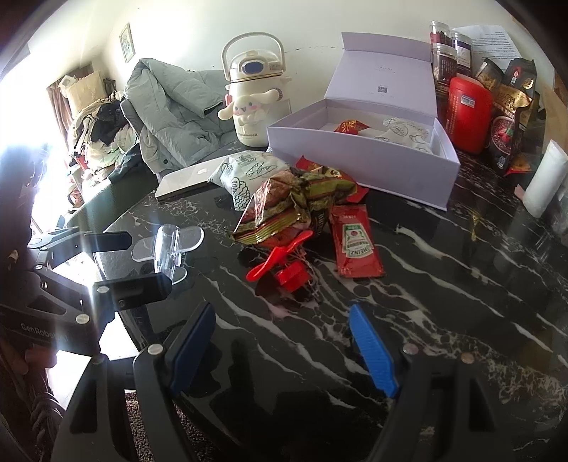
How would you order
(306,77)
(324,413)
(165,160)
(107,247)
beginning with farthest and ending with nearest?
(165,160)
(306,77)
(107,247)
(324,413)

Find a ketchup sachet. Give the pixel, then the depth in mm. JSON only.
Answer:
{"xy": [355, 245], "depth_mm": 166}

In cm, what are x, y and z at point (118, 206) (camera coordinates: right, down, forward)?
(-68.8, -16.7, 71.8)

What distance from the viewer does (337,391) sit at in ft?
0.339

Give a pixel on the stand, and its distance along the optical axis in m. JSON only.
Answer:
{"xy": [167, 249], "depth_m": 0.173}

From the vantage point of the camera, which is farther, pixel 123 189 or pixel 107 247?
pixel 123 189

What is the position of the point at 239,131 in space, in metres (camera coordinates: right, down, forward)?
(-0.068, -0.184, 0.311)

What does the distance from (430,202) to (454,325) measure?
0.457 ft

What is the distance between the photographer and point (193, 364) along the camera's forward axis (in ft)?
0.264

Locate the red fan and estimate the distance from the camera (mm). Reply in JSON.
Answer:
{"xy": [284, 263], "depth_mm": 146}

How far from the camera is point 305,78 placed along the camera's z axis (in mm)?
615

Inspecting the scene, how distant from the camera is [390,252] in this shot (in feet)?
0.542

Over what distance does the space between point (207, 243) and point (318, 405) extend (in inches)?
6.43

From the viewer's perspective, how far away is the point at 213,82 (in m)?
0.724

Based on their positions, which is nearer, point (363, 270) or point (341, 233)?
point (363, 270)

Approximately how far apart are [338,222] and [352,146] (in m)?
0.088

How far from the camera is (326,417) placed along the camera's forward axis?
0.093 metres

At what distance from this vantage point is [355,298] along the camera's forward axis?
14.3 centimetres

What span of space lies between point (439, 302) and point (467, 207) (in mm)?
153

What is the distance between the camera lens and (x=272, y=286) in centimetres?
15.9
